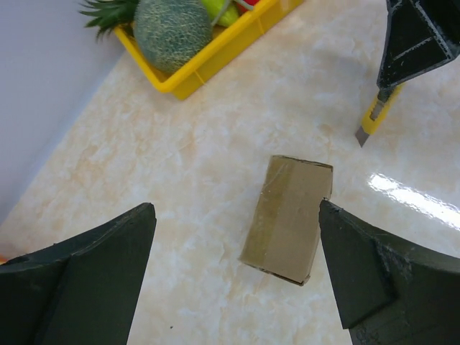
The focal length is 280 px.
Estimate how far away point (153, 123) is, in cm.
47.9
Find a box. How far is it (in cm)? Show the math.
Location: (283, 236)
Edge pixels: (272, 274), (307, 161)
Size in the image = √((307 − 272)² + (274 − 161)²) = 118 px
Actual size ≈ 11.1 cm
Depth = focal length × actual size ÷ size in the image = 280 × 11.1 ÷ 118 = 26.3 cm
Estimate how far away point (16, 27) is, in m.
0.42
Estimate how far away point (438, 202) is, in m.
0.32
